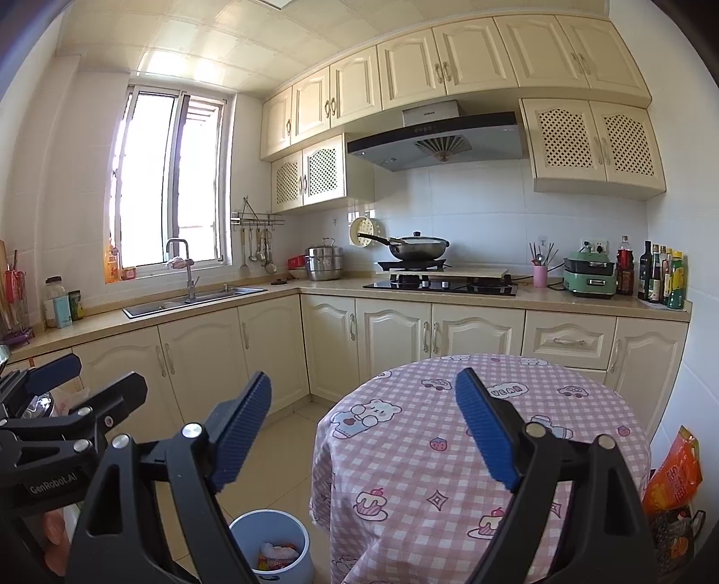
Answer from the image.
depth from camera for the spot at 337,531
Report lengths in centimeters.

29.8cm

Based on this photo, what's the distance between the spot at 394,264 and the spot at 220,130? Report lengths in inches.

67.5in

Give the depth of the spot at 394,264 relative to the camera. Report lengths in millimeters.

1416mm

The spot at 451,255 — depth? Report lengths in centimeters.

161.1cm

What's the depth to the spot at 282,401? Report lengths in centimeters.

153.5cm

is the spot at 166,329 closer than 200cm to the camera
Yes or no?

yes

